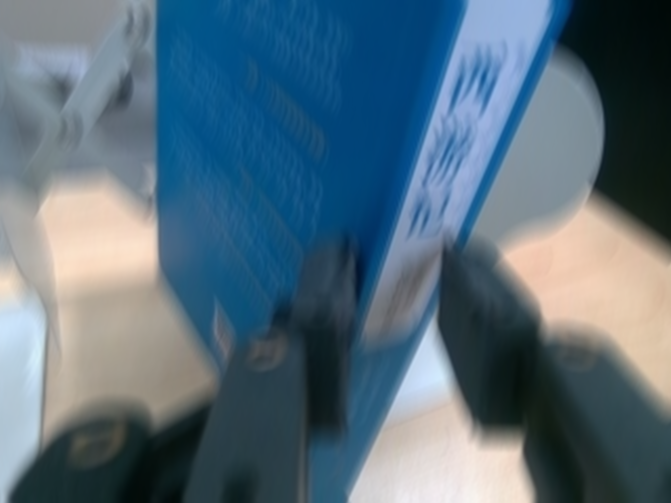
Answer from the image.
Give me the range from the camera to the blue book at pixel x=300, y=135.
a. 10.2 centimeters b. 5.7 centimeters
a
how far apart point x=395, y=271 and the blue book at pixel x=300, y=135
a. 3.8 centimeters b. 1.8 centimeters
a
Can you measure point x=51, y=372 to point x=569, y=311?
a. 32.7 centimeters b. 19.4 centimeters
a
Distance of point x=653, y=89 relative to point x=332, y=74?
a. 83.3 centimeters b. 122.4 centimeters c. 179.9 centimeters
b
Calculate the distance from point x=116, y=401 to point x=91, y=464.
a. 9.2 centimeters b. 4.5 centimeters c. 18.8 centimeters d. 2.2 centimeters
c
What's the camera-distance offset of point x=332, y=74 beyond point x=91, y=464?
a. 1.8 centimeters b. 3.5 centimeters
b
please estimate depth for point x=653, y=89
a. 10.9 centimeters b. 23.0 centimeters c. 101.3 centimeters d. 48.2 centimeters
c
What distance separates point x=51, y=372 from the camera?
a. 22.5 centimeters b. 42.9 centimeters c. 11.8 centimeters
a
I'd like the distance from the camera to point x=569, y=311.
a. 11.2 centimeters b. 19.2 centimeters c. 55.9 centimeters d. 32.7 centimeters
d
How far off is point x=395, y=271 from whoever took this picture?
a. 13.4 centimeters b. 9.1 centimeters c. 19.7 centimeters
b
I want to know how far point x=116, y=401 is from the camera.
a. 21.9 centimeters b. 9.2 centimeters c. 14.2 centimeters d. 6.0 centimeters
a
